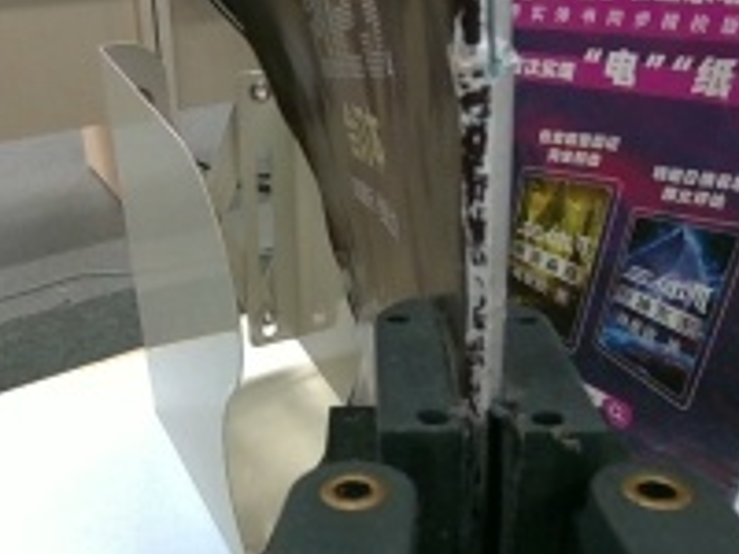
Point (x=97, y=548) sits 31.0 cm from the camera.
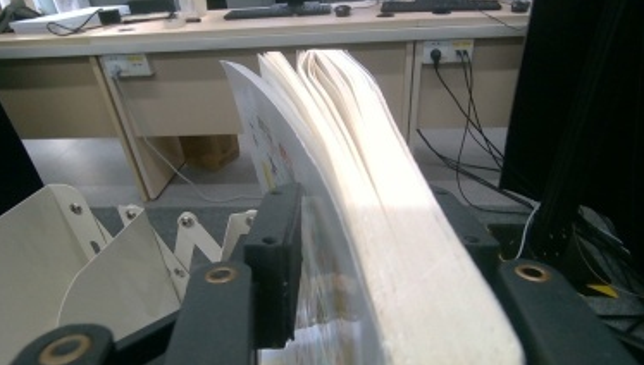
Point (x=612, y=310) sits 110.1 cm from the camera.
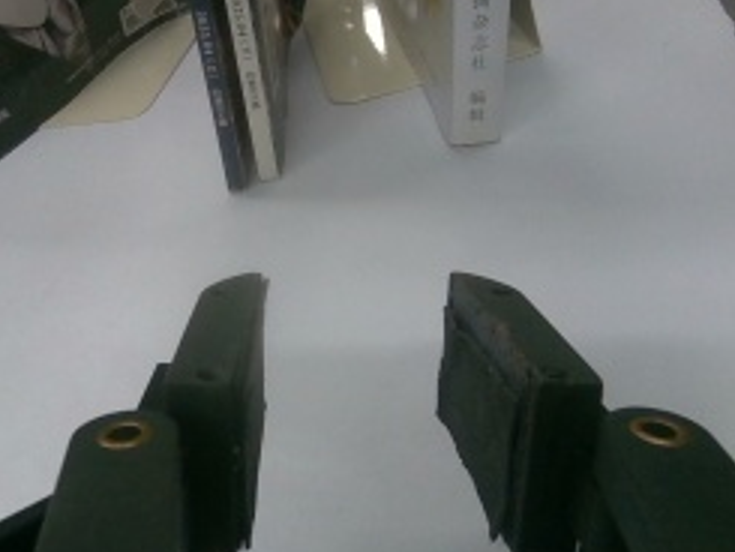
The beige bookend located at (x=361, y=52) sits 29.5 cm from the camera.
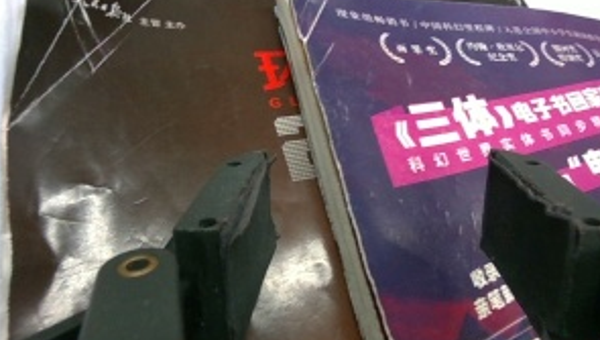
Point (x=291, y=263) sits 11.4 cm from the camera.
